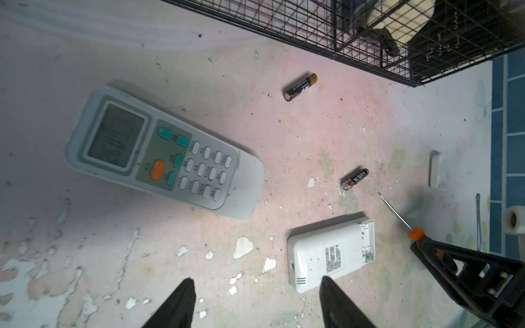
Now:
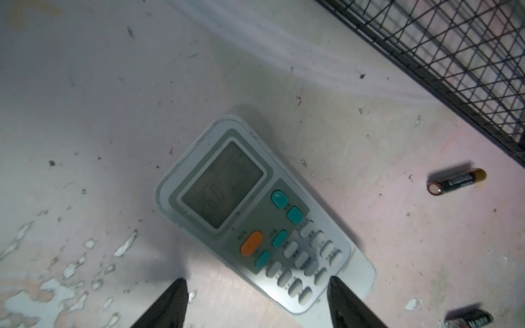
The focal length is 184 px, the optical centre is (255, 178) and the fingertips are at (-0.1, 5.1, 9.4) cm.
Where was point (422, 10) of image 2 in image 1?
out of view
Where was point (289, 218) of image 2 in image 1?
[178, 144]
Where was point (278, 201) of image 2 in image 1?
[164, 135]
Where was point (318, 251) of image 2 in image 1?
[212, 160]
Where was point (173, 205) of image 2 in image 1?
[83, 161]
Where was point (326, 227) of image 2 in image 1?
[210, 142]
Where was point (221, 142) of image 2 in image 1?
[101, 107]
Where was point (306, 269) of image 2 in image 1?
[208, 175]
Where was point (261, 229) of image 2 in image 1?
[161, 158]
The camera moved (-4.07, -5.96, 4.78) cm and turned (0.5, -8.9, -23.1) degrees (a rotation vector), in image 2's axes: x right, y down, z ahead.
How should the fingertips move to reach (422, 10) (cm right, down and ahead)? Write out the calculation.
In image 1: out of view, so can't triangulate
Depth ~ 11.4 cm
Right of the camera ~ 10.3 cm
Down from the camera ~ -9.7 cm
Offset = (right, down, depth) - fingertips = (10.3, -9.7, 11.4) - (-0.1, 5.1, 9.4) = (10.4, -14.8, 2.0) cm
Between the fingers? no
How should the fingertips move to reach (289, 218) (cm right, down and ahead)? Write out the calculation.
In image 1: (178, 144)
Lens distortion: small
With the camera's turn undone = (178, 144) rotated by (-0.5, 8.9, 23.1) degrees = (227, 126)
Shift in y = 126 - 218 = -92 px
Pixels from centre = 126 - 178 = -52 px
Depth = (focal length * move down - pixels from centre * move ahead) / shift = (184 * (-5.96) - (-52) * 4.78) / (-92) = (-1096.64 - (-248.56)) / (-92) = -848.08 / (-92) = 9.2 cm
Right of the camera ~ 1.7 cm
Down from the camera ~ 1.8 cm
Offset = (right, down, depth) - fingertips = (1.7, 1.8, 9.2) - (-0.1, 5.1, 9.4) = (1.8, -3.3, -0.2) cm
Between the fingers? no
